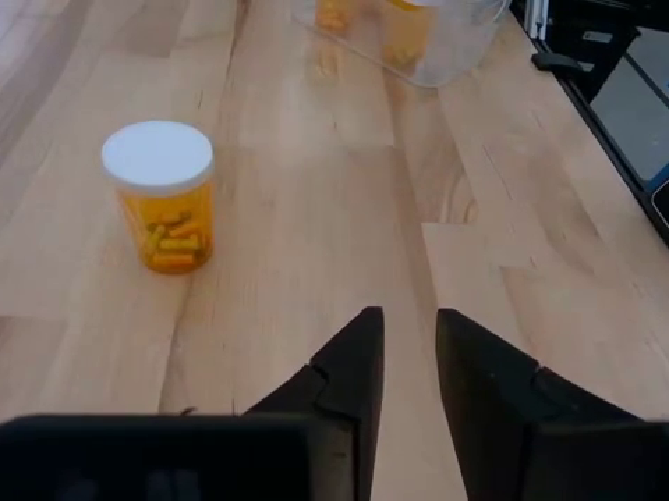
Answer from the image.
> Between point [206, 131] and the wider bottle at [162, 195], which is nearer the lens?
the wider bottle at [162, 195]
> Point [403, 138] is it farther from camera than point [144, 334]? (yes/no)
yes
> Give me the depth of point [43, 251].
approximately 24 cm
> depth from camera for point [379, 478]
approximately 19 cm
